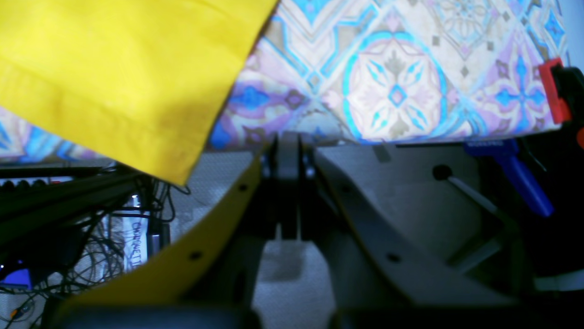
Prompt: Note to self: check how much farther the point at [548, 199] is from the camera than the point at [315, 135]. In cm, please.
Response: Close to 11.4 cm.

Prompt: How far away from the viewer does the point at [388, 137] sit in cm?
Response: Approximately 18.2 cm.

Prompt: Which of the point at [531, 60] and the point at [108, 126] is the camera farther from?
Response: I think the point at [531, 60].

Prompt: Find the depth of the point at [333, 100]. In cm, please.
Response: That's 16.8 cm.

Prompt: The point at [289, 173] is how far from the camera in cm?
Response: Close to 8.9 cm.

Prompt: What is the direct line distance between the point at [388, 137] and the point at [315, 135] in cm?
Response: About 5.7 cm, straight-line.

